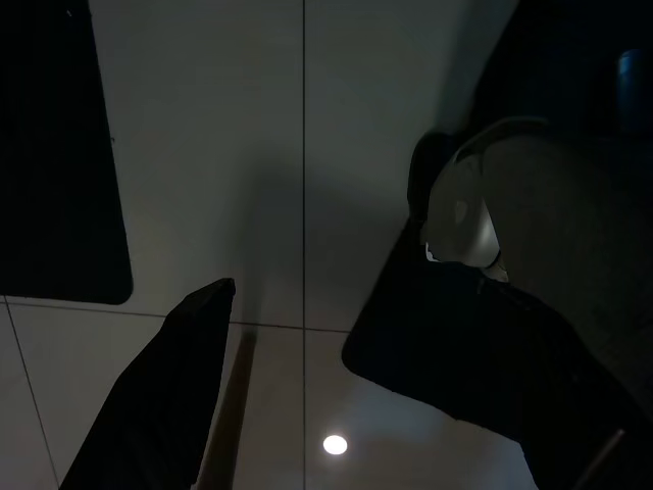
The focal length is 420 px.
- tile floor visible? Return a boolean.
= True
